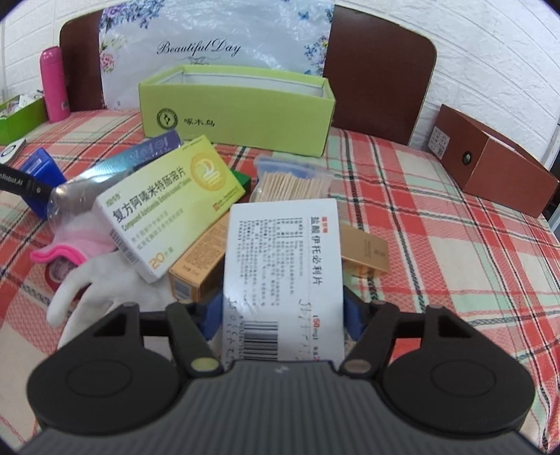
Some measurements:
### distance from camera to the white medicine box at [284, 277]? In cm, please.
13 cm

### From the camera's point of view, which is nearer: point [385, 143] or the yellow medicine carton at [172, 207]?
The yellow medicine carton at [172, 207]

### What's the additional depth of the brown board at [378, 77] compared with the brown case at [497, 168]? In cm, please.
9 cm

### Depth of point [155, 95] from the viewer? In cm, please.
31 cm

